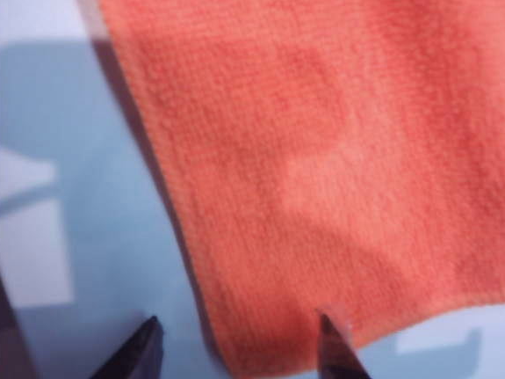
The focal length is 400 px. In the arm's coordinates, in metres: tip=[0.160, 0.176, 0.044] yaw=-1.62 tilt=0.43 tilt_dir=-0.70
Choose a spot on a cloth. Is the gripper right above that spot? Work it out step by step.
Cloth: pixel (345, 151)
Going straight down, the gripper lands at: (236, 300)
Error right in the picture ≈ 0.030 m
Error up in the picture ≈ 0.039 m
Picture right, in the arm's axes = (cos(yaw), sin(yaw)) = (cos(-1.62), sin(-1.62)) = (-0.049, -0.999)
Picture up, in the arm's axes = (-sin(yaw), cos(yaw)) = (0.999, -0.049)
Move = error right × picture right + error up × picture up = 0.030 × (-0.049, -0.999) + 0.039 × (0.999, -0.049) = (0.037, -0.032) m
Target = tip + move = (0.160, 0.176) + (0.037, -0.032) = (0.197, 0.144) m
Distance to move = √(0.037² + (-0.032)²) = 0.049 m
Lined up (within 0.02 m)? 0.049 ≥ 0.02, so no
